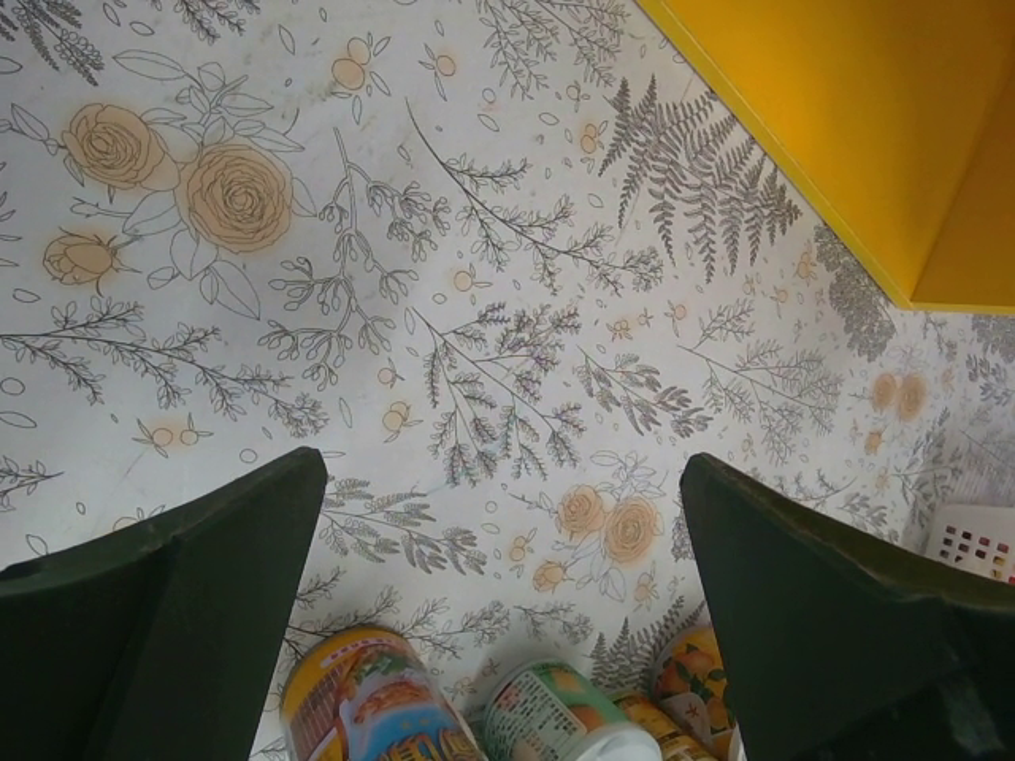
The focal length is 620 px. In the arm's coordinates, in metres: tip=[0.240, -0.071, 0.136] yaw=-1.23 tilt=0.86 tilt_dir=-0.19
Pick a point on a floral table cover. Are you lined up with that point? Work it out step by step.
Floral table cover: pixel (467, 249)
Where the gripper would land if lowered straight down: (346, 389)
Offset right in the image ≈ 0.056 m
Offset up in the image ≈ 0.059 m
Image right, in the arm's axes = (cos(yaw), sin(yaw)) = (cos(-1.23), sin(-1.23)) = (0.334, -0.942)
Image up, in the arm's axes = (-sin(yaw), cos(yaw)) = (0.942, 0.334)
Move = offset right * image right + offset up * image up = 0.056 * (0.334, -0.942) + 0.059 * (0.942, 0.334) = (0.074, -0.033) m
New position = tip + move = (0.240, -0.071) + (0.074, -0.033) = (0.314, -0.104) m
Distance to move = sqrt(0.074^2 + (-0.033)^2) = 0.081 m
Lined up (within 0.02 m)? 0.081 >= 0.02, so no
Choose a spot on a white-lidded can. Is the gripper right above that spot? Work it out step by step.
White-lidded can: pixel (547, 714)
Where the gripper would land if lowered straight down: (346, 389)
Offset right in the image ≈ 0.080 m
Offset up in the image ≈ -0.161 m
Image right, in the arm's axes = (cos(yaw), sin(yaw)) = (cos(-1.23), sin(-1.23)) = (0.334, -0.942)
Image up, in the arm's axes = (-sin(yaw), cos(yaw)) = (0.942, 0.334)
Move = offset right * image right + offset up * image up = 0.080 * (0.334, -0.942) + (-0.161) * (0.942, 0.334) = (-0.125, -0.129) m
New position = tip + move = (0.240, -0.071) + (-0.125, -0.129) = (0.115, -0.200) m
Distance to move = sqrt((-0.125)^2 + (-0.129)^2) = 0.180 m
Lined up (within 0.02 m)? 0.180 >= 0.02, so no
